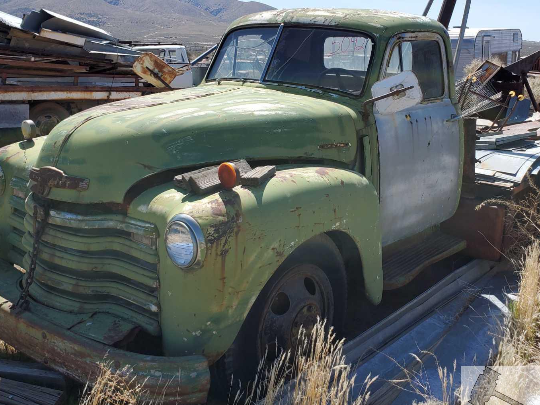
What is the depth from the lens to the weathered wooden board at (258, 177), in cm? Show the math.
Edge pixels: (240, 184), (276, 167)
Actual size across the line of sight ≈ 19.3 cm
Size in the image = √((276 - 240)² + (184 - 167)²) = 40 px
Focal length ≈ 560 px
Depth = focal length · actual size / size in the image = 560 · 19.3 / 40 = 270.2 cm
